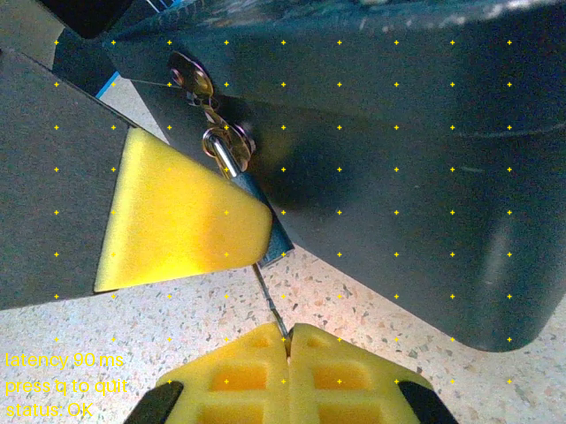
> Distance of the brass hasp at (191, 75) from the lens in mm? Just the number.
92
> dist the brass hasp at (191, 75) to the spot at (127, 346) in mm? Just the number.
182
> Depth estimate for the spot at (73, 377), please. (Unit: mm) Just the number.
226
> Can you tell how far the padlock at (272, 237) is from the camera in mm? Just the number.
93
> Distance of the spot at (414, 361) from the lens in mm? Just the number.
123
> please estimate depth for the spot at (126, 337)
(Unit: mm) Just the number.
216
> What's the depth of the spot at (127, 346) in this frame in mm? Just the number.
211
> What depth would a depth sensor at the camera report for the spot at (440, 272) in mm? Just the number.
73
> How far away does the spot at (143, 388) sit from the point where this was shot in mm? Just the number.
187
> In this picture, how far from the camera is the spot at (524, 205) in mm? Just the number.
52
